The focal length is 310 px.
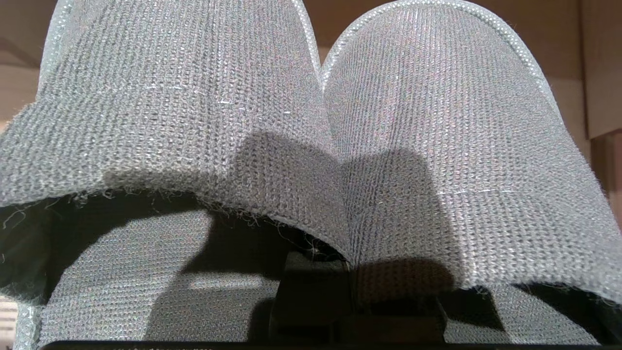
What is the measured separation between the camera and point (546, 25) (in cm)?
70.9

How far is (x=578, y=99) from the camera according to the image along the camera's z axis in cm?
67.7

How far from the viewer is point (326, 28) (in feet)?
2.272

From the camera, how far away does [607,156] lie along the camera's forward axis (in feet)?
2.097

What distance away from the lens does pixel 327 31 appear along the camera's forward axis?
690 millimetres

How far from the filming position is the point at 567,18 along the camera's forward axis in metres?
0.714

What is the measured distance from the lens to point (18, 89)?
0.650m

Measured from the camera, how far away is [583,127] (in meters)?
0.666

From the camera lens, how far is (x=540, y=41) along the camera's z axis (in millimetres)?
702
